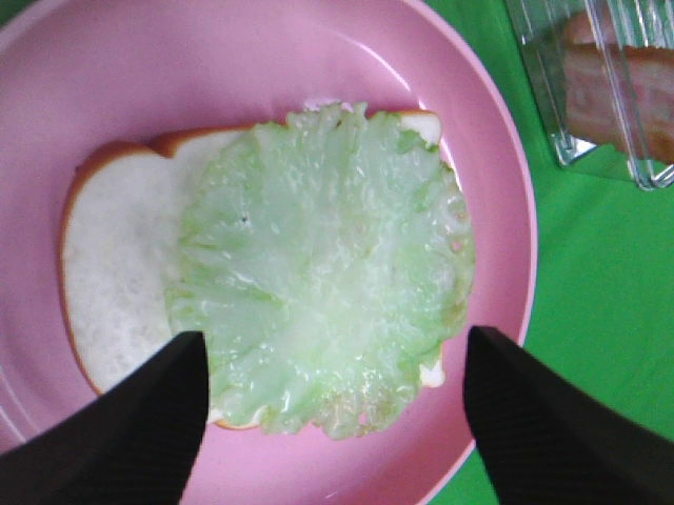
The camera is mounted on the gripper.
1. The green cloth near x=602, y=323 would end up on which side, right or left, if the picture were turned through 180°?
Left
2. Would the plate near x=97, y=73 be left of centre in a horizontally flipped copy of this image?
No
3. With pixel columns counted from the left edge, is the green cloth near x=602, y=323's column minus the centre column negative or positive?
Positive
